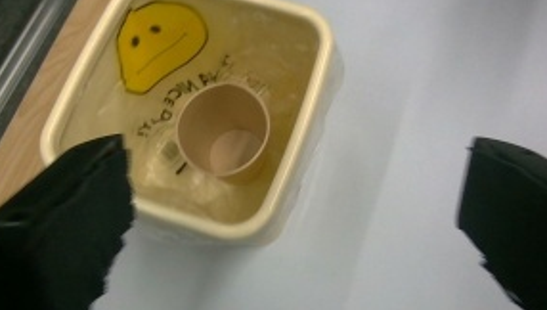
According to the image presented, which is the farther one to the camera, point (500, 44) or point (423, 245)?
point (500, 44)

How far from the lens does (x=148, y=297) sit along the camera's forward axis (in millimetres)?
369

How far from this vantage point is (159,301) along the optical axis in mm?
367

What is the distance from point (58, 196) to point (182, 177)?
0.323 metres

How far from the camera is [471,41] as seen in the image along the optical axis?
1.353ft

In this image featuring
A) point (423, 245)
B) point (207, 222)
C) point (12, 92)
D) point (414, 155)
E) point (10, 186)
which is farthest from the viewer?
point (12, 92)

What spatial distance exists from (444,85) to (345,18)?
121 millimetres

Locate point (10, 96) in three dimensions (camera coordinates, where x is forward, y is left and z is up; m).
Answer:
(1.219, 0.800, 0.177)

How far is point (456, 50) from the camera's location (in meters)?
0.411

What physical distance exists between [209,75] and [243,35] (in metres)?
0.060

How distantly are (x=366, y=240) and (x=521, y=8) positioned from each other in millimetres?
280

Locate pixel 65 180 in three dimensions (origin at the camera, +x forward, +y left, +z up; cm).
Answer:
(7.4, 3.8, -0.5)

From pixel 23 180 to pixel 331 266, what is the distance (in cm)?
33.6

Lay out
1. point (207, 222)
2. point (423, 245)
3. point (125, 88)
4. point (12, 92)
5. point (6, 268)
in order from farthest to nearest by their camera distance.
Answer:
point (12, 92)
point (423, 245)
point (125, 88)
point (207, 222)
point (6, 268)

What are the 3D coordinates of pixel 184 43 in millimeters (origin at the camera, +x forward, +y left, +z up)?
(337, 73, 92)

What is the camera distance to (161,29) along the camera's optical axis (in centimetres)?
32.0

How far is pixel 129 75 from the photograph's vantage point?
318 mm

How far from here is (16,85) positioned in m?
1.231

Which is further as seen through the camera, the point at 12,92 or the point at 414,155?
the point at 12,92

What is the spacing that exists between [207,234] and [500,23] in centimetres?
36.3

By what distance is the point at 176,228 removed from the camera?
9.53 inches

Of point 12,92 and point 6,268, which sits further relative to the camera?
point 12,92

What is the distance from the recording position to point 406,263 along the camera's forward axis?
0.358 meters
